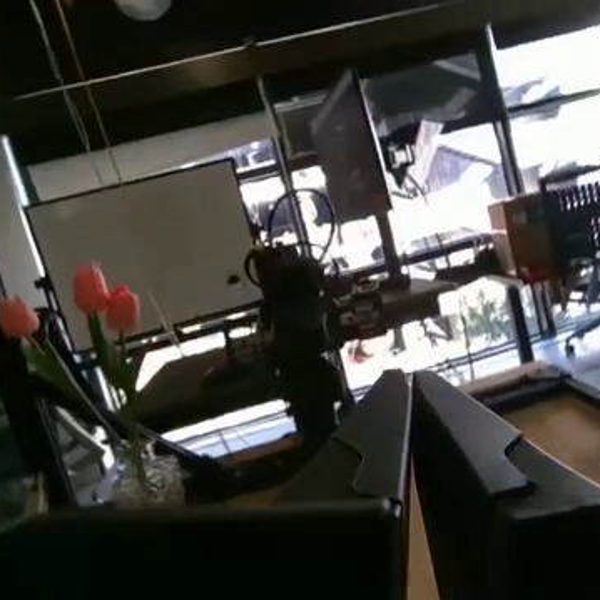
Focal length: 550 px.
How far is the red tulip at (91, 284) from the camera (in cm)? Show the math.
Physical span: about 5.0 cm
Edges: (91, 263), (91, 313)
Span in the image = 313 - 263 = 50 px
Depth = focal length * physical span / span in the image = 550 * 5.0 / 50 = 55.0 cm
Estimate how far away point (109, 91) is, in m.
3.513
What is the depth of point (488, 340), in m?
3.762
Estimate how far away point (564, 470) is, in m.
0.066
